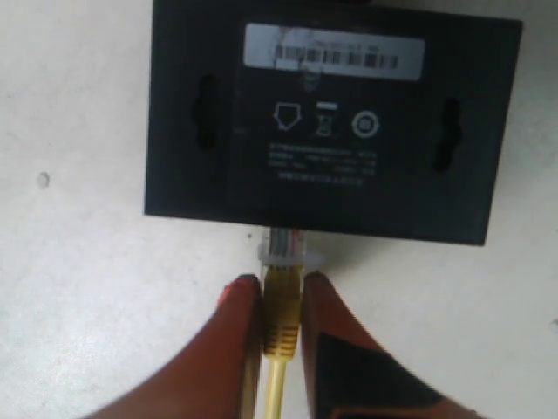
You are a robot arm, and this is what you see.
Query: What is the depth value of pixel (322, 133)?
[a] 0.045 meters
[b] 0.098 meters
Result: b
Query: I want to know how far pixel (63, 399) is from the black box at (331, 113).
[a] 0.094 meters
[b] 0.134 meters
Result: b
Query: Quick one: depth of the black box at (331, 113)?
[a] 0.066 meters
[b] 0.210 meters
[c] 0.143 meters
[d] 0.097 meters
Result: d
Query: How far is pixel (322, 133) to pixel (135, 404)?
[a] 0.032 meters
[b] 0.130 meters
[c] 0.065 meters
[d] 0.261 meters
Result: c
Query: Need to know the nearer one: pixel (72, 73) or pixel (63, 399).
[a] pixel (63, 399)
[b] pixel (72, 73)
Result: b
